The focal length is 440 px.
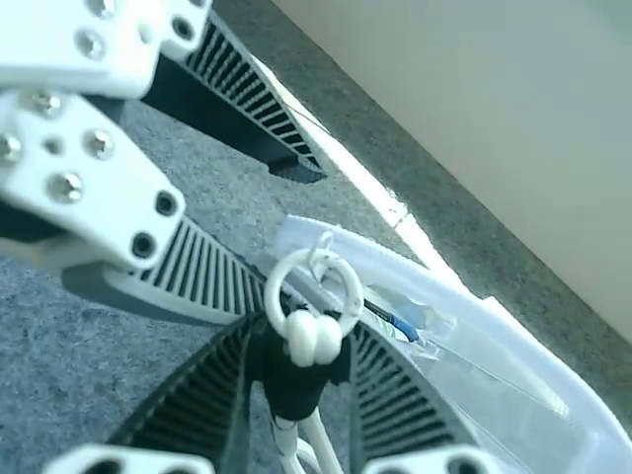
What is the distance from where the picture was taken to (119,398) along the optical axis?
0.775ft

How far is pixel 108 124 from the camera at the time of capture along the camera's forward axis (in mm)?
88

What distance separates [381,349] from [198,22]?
94 mm

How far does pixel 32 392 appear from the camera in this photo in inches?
8.67

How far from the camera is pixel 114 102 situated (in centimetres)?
9.1

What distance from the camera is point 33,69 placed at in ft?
0.237

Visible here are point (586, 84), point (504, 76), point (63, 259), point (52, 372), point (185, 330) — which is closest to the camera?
point (63, 259)

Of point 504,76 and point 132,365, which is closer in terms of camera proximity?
point 132,365

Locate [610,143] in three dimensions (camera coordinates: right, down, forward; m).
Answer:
(0.259, -0.086, 0.409)

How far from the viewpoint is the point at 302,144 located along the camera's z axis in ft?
0.504

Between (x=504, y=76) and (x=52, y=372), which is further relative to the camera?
(x=504, y=76)

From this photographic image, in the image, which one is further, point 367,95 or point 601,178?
point 367,95

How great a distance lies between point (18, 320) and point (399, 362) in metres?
0.225

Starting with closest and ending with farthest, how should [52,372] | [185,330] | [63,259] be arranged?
[63,259], [52,372], [185,330]

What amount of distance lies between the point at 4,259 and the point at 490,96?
1.426 ft

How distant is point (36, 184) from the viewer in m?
0.075

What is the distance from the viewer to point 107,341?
0.250m

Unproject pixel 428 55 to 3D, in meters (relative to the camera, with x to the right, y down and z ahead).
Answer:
(0.108, -0.195, 0.479)

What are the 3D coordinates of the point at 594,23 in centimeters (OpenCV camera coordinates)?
(22.6, -18.1, 37.5)

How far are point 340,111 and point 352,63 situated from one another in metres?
0.090

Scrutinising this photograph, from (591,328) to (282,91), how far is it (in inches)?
15.85

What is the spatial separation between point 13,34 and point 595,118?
455mm

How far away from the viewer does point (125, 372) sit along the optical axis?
0.245 m
